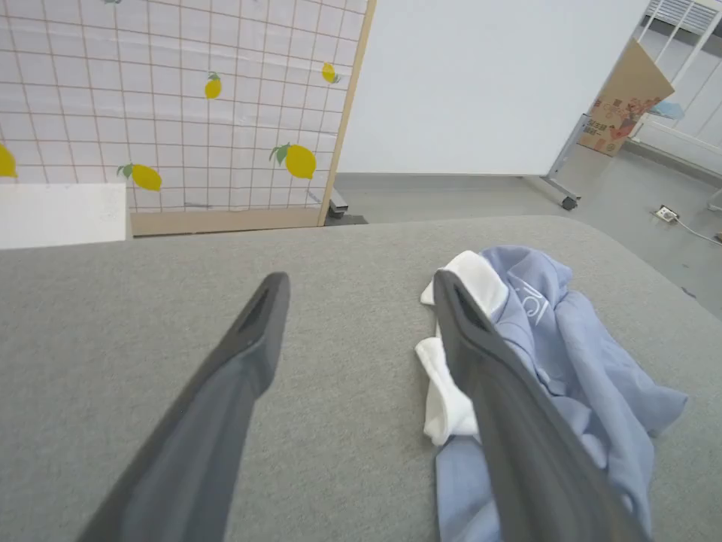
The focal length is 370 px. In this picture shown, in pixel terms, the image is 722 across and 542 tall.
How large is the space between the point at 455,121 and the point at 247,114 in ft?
2.321

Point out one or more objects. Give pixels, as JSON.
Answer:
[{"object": "garment", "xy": [580, 376]}]

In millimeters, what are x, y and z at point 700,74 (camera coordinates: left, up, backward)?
(-2342, 1355, -2496)

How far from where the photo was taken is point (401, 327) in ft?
1.025

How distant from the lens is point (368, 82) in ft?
3.095

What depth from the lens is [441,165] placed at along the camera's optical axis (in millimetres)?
1264

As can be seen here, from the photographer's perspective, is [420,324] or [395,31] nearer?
[420,324]

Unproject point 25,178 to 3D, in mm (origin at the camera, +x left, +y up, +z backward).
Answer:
(587, 161, -602)

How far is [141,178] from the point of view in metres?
0.693

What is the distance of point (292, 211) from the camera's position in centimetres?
90.4

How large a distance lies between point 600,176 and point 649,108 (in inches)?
24.63

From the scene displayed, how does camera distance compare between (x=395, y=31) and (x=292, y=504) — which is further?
(x=395, y=31)

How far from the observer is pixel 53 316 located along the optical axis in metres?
0.234

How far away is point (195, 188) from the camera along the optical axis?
755 mm

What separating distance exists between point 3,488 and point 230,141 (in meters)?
0.673

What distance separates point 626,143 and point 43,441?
350.8 centimetres

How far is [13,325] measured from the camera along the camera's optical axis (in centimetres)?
22.2

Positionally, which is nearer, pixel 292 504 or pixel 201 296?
pixel 292 504
